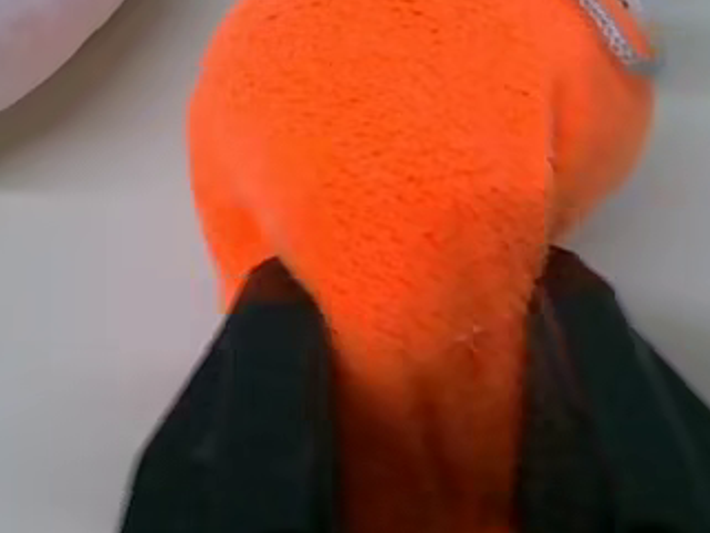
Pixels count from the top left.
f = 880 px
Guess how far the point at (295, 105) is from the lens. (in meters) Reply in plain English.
The camera sees the point at (295, 105) at a depth of 0.084m.
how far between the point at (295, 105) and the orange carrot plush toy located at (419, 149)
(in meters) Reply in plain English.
The direct distance between the point at (295, 105) and the orange carrot plush toy located at (419, 149) works out to 0.014m.
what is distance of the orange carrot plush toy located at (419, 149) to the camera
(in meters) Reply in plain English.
The z-distance from the camera to the orange carrot plush toy located at (419, 149) is 0.079m.
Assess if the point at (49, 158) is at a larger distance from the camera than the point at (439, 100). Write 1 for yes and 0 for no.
1
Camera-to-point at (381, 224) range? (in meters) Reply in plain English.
In this image, the depth of the point at (381, 224) is roughly 0.078m.
